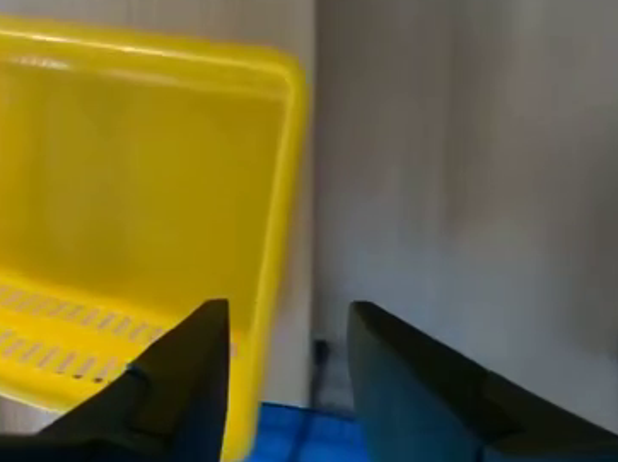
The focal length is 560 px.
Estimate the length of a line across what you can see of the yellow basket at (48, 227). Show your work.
True size ~ 11.6 cm
Edge pixels: (16, 400), (63, 24)
Size in pixels = sqrt((63 - 16)**2 + (400 - 24)**2) = 379 px
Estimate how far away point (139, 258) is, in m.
0.219
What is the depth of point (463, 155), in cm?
21.8
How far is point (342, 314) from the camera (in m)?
0.248
